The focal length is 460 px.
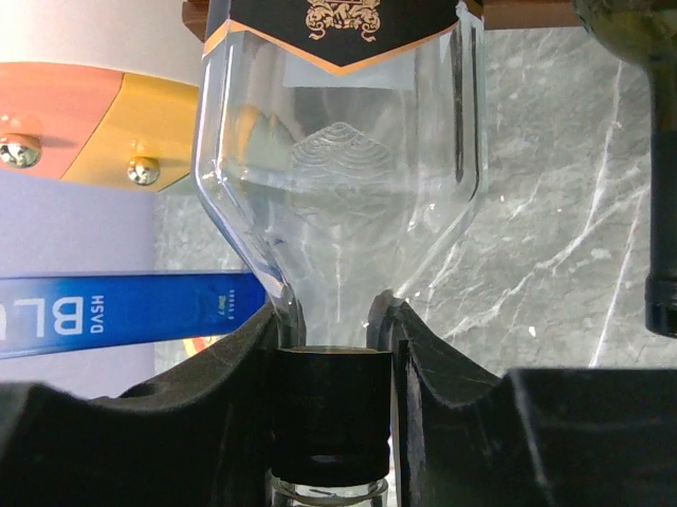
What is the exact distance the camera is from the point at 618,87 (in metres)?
0.208

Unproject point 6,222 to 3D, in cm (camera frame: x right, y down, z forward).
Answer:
(-47.6, -4.5, 67.4)

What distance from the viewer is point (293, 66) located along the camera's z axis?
9.7cm

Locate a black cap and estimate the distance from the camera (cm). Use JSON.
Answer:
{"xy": [329, 407], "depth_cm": 10.3}

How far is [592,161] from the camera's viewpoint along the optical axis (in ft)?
0.712

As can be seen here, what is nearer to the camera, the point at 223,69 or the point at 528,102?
the point at 223,69

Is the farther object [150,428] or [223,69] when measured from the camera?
[223,69]

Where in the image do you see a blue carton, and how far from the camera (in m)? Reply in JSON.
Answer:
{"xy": [83, 317], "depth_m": 0.369}

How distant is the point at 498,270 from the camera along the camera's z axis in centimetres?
25.8

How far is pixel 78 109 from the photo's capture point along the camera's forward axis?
0.830 ft

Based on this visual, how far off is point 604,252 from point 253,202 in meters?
0.185

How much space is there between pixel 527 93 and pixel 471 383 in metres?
0.217

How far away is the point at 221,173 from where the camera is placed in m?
0.097

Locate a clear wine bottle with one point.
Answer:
(342,158)

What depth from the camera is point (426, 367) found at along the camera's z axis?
0.085 m

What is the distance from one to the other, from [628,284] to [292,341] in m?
0.170

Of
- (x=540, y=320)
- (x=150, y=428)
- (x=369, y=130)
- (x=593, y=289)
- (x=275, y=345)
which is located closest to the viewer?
(x=150, y=428)

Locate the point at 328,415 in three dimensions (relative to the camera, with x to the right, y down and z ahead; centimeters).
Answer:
(-0.2, 3.6, 10.3)

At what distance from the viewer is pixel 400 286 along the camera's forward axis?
110 mm
